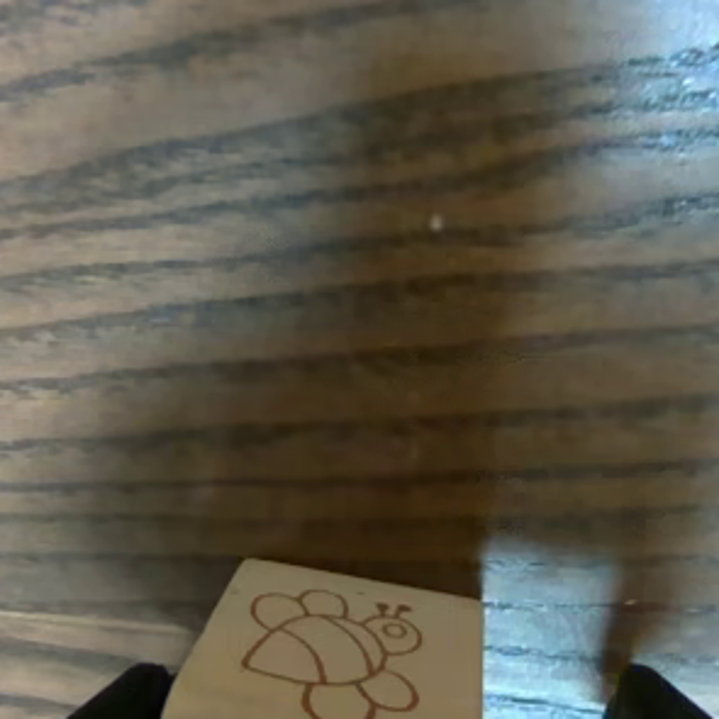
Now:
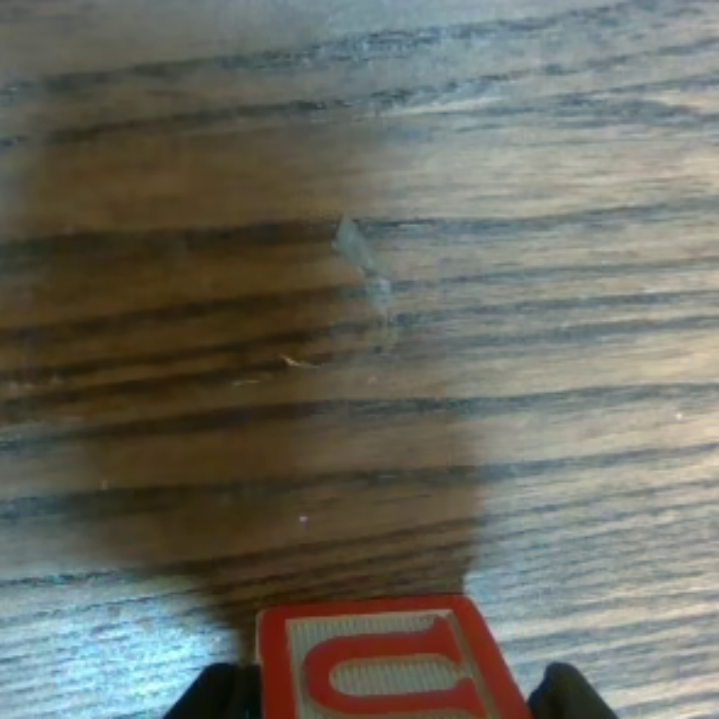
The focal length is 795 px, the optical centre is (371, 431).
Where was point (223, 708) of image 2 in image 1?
on the gripper
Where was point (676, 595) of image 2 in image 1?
out of view
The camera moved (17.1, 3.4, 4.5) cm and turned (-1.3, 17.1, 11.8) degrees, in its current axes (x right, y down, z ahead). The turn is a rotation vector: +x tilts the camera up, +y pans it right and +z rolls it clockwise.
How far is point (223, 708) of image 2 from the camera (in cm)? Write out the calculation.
Match in image 1: it moves with the camera, so can't triangulate
Depth ≈ 8.0 cm
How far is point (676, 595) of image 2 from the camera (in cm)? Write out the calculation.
Match in image 1: out of view, so can't triangulate
Depth ≈ 12.1 cm
